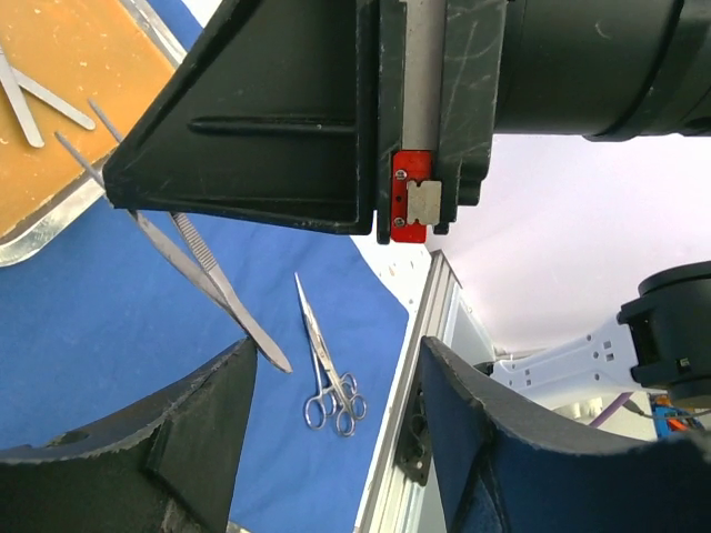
- How much left-right adjustment before the fingers are lined up with the tray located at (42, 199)? (in centimeters) Spell it out.
- left nineteen centimetres
- Please find the distance between the thin silver instrument located at (339, 399) and the gripper's fingertips. (in centimeters) Spell it out.
- thirty-three centimetres
- Would the gripper still be short of the tray after advancing 17 centimetres in the direction it points? (yes/no)
- no
